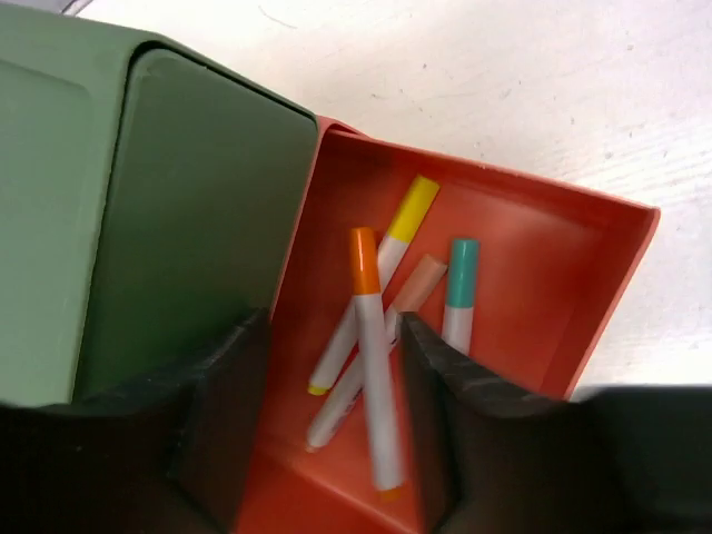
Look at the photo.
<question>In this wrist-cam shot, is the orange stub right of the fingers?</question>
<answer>Yes.</answer>
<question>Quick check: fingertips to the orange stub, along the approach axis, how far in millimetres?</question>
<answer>Approximately 47 mm.</answer>
